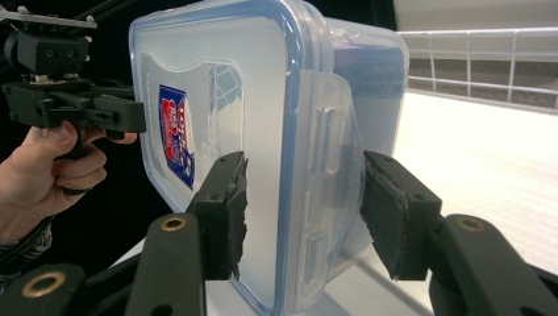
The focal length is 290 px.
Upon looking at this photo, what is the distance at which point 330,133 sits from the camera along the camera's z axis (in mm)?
86

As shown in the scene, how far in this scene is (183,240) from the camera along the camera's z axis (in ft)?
0.203

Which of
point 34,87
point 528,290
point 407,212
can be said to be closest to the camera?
point 528,290

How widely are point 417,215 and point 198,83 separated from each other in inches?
5.47

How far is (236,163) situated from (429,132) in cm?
46.9

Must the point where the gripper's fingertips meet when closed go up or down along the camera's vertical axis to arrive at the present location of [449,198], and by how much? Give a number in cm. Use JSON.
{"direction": "down", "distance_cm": 4.7}

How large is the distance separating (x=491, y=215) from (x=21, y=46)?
0.502m

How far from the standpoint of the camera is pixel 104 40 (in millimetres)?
999

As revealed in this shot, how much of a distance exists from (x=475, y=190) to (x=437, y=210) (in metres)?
0.371

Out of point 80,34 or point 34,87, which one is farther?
point 80,34

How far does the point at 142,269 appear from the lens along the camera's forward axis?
2.15 inches

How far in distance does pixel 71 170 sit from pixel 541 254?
472 mm

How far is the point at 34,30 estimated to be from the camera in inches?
9.53

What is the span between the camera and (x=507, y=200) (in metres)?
0.345

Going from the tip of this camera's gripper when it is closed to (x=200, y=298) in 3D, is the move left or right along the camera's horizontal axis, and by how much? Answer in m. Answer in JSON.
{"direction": "left", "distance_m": 0.022}

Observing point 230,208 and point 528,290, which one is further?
point 230,208

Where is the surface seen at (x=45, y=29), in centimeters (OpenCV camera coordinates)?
(-20.2, -11.1, 24.6)

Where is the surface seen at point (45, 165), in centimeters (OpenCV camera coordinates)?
(-20.6, 0.7, 25.0)

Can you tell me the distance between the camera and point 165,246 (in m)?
0.060

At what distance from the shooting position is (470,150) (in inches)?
16.48

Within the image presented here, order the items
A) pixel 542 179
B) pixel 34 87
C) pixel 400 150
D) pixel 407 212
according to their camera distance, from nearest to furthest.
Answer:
pixel 407 212, pixel 34 87, pixel 542 179, pixel 400 150

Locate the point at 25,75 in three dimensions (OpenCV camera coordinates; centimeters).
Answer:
(-21.7, -7.0, 24.3)

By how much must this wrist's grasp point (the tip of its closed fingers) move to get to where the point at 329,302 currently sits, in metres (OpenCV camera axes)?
(0.053, 0.167, 0.231)

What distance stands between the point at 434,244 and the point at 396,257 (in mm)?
11

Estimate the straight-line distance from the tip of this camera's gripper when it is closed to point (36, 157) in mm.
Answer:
252

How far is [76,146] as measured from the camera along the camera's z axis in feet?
0.854

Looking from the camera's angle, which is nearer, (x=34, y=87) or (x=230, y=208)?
(x=230, y=208)
